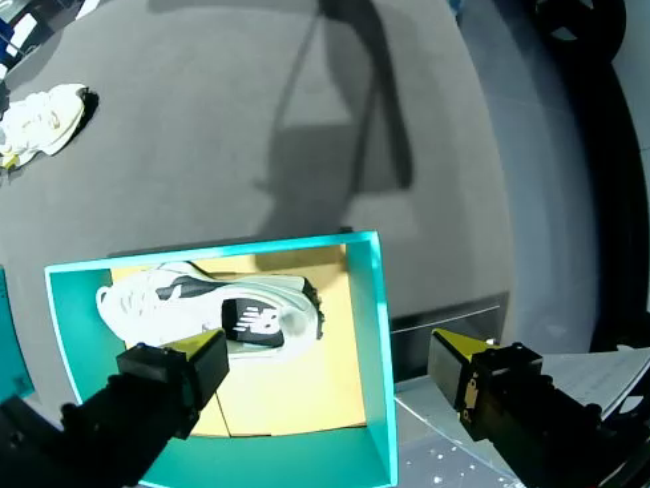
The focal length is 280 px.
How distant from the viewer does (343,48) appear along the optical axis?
0.363 metres

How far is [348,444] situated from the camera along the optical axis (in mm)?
319

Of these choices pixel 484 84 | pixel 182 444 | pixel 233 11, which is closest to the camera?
pixel 182 444

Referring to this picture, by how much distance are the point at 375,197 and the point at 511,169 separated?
4.116 ft

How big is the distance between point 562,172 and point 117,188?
1997 mm

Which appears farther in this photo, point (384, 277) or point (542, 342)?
point (542, 342)

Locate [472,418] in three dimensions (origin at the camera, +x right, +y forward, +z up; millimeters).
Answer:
(45, 67, -56)

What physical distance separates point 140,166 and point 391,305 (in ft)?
1.367

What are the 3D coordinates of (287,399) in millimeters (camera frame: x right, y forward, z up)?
(-55, 354, -220)

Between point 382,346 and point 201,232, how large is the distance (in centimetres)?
26.7

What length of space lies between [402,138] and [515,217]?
3.899 ft

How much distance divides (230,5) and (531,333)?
1.836 m

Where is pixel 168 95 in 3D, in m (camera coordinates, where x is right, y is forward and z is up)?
(-0.248, 0.343, 0.226)

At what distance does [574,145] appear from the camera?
4.019 ft

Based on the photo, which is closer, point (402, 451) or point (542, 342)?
point (402, 451)

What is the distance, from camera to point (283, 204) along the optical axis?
0.360m

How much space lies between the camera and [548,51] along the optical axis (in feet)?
3.996

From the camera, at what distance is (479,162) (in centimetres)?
38.3

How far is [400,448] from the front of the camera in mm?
369

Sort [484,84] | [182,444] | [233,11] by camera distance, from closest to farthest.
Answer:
[182,444] < [233,11] < [484,84]

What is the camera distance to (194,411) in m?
0.073

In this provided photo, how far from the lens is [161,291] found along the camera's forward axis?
0.277 m

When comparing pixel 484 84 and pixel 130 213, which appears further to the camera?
pixel 484 84
